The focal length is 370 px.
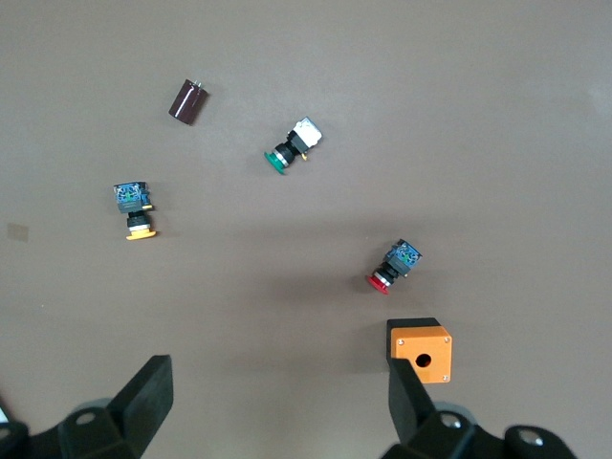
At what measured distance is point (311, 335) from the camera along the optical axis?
1.873 ft

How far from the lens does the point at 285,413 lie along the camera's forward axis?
0.597 meters

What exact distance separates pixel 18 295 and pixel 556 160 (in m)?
0.817

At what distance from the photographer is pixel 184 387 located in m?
0.587

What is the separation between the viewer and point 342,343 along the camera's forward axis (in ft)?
1.884

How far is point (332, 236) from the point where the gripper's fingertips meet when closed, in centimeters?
38.4

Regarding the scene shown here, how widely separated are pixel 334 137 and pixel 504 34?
0.263m

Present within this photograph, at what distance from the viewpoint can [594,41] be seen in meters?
0.493

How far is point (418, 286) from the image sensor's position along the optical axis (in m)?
0.557

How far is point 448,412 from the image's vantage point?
4.26 inches

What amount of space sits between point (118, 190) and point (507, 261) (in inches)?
22.35

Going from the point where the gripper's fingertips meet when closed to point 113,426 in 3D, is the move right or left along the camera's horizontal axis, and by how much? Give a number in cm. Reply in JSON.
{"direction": "left", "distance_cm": 4.6}

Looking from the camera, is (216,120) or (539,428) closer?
(539,428)

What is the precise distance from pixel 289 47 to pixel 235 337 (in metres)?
0.425

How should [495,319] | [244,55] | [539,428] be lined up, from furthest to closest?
[495,319], [244,55], [539,428]

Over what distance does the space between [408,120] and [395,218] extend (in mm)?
137

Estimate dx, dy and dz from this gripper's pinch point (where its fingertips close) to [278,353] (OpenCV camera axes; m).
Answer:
(-0.036, 0.131, 0.413)

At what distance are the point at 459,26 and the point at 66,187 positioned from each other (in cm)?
58.7

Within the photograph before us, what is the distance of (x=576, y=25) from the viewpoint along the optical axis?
489mm

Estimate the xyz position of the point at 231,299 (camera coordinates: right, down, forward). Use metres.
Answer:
(-0.116, 0.104, 0.559)

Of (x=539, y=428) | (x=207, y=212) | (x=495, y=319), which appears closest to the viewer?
(x=539, y=428)

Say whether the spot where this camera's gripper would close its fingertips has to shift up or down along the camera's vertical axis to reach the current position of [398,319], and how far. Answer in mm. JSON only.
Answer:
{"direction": "down", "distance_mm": 77}

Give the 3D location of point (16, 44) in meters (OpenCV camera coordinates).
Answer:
(-0.387, -0.248, 0.488)

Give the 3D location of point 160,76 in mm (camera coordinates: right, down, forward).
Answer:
(-200, -208, 497)

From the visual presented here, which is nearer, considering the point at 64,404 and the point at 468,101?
the point at 468,101

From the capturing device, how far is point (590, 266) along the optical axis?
1.818 ft
